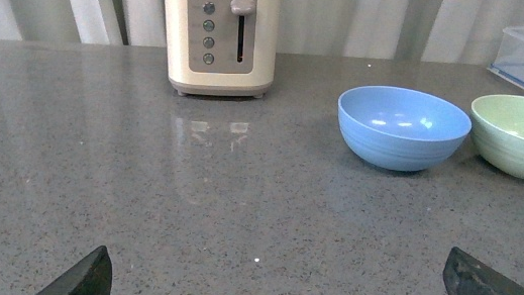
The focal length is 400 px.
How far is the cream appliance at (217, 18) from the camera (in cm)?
51.4
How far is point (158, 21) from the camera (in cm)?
77.2
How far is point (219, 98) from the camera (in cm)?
58.5
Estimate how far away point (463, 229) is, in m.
0.349
